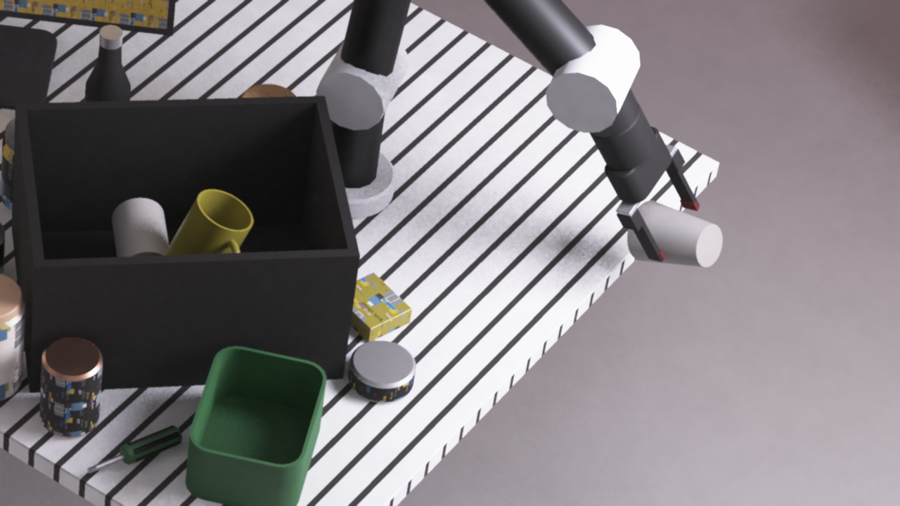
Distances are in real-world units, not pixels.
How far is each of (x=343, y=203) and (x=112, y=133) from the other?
333 mm

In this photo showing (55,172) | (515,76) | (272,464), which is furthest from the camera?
(515,76)

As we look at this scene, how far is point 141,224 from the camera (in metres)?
4.016

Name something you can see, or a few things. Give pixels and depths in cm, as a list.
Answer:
- cup (677,237): 409.3 cm
- can (382,371): 397.2 cm

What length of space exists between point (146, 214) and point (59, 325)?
9.77 inches

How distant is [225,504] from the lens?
12.547 ft

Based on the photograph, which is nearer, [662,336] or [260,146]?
[260,146]

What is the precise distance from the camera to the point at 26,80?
4332mm

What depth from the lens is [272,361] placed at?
390.3 cm

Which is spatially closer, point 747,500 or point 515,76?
point 515,76

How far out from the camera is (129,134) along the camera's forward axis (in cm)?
403.3

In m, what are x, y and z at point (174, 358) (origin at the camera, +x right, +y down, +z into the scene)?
(-0.346, 0.132, 3.922)

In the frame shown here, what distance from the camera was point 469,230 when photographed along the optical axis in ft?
13.890

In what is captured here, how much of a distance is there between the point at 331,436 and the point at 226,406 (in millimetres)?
138

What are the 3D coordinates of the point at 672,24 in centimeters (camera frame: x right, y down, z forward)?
(39.8, -40.8, 558.7)

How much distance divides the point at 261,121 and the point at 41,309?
1.382ft

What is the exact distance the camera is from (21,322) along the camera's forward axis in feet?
12.586

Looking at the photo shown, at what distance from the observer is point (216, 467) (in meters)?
3.783
